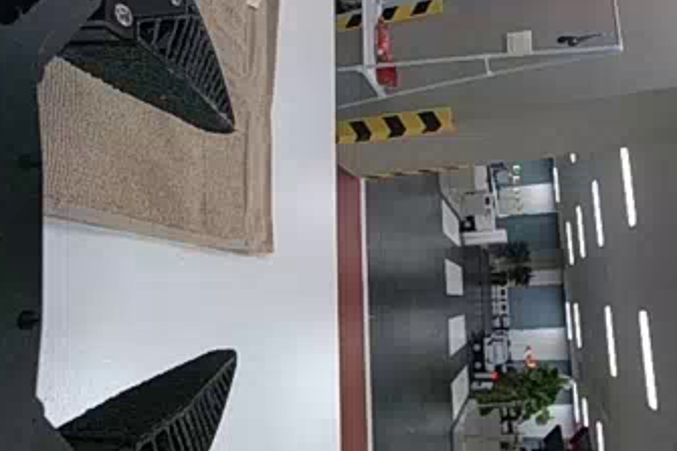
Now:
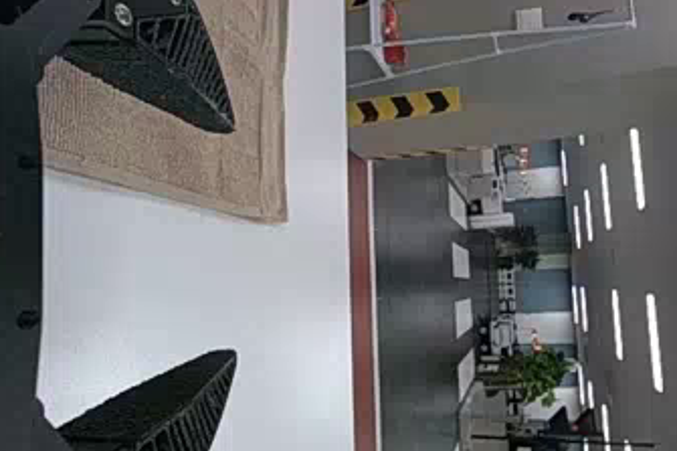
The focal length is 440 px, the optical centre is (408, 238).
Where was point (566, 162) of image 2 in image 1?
[558, 179]
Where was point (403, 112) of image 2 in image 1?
[395, 131]
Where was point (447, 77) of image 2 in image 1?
[439, 98]
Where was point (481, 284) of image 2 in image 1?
[475, 300]
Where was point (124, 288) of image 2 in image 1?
[100, 329]
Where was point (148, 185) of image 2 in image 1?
[128, 223]
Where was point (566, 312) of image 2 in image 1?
[560, 328]
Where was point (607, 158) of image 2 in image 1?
[598, 175]
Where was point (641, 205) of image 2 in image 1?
[632, 221]
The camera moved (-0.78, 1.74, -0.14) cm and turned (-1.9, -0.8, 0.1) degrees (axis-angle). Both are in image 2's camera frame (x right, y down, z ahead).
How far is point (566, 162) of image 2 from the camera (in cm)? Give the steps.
Same point in image 1: (558, 179)
Lens distortion: small
With the camera's turn undone = (558, 179) rotated by (1.9, 0.8, -0.1) degrees = (566, 163)
Disparity in y = 163 - 162 = 1 px, too small to triangulate
Depth by eye ~ 917.5 cm
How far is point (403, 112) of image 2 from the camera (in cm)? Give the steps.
Same point in image 1: (395, 131)
Lens distortion: small
With the camera's turn undone = (395, 131) rotated by (1.9, 0.8, -0.1) degrees = (401, 115)
Disparity in y = 115 - 112 = 3 px, too small to triangulate
Depth by eye ~ 231.7 cm
